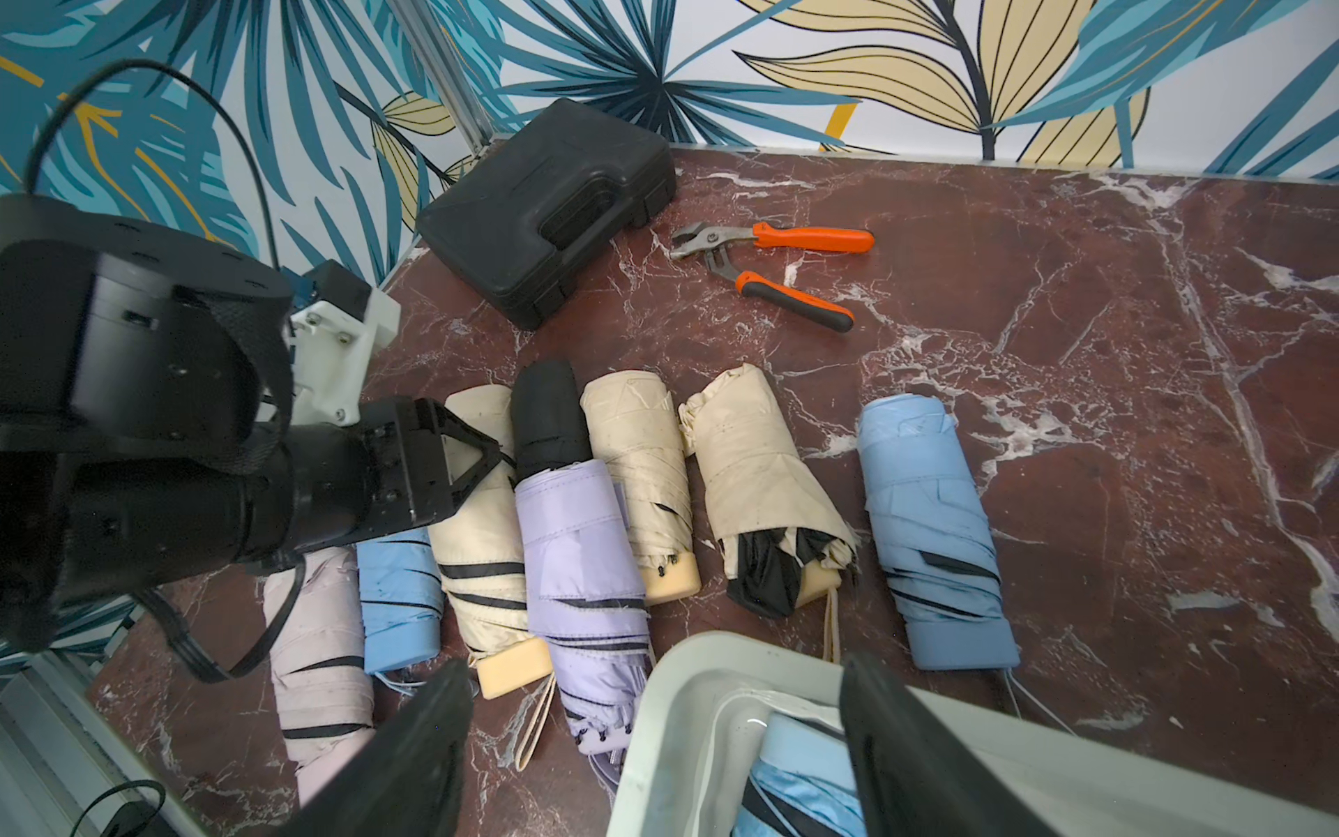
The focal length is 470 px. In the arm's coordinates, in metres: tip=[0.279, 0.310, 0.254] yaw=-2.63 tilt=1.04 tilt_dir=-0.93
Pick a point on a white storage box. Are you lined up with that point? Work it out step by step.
White storage box: pixel (674, 680)
Where the gripper would land if lowered vertically: (737, 715)
Error right in the picture ≈ -0.015 m
Error up in the picture ≈ 0.008 m
Picture right, in the arm's axes = (cos(yaw), sin(yaw)) = (cos(-2.63), sin(-2.63)) = (-0.872, -0.490)
Picture up, in the arm's axes = (-sin(yaw), cos(yaw)) = (0.490, -0.872)
Move = error right × picture right + error up × picture up = -0.015 × (-0.872, -0.490) + 0.008 × (0.490, -0.872) = (0.017, 0.000) m
New position = tip + move = (0.279, 0.310) + (0.017, 0.000) = (0.296, 0.310) m
Length of the move = √(0.017² + 0.000²) = 0.017 m
Lined up (within 0.02 m)? 0.017 < 0.02, so yes
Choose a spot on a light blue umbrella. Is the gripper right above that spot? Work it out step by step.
Light blue umbrella: pixel (805, 791)
Where the gripper would land if lowered vertically: (737, 715)
Error right in the picture ≈ 0.032 m
Error up in the picture ≈ -0.031 m
Picture right, in the arm's axes = (cos(yaw), sin(yaw)) = (cos(-2.63), sin(-2.63)) = (-0.872, -0.490)
Picture up, in the arm's axes = (-sin(yaw), cos(yaw)) = (0.490, -0.872)
Move = error right × picture right + error up × picture up = 0.032 × (-0.872, -0.490) + (-0.031) × (0.490, -0.872) = (-0.043, 0.011) m
New position = tip + move = (0.279, 0.310) + (-0.043, 0.011) = (0.236, 0.321) m
Length of the move = √((-0.043)² + 0.011²) = 0.044 m
Lined up (within 0.02 m)? 0.044 ≥ 0.02, so no
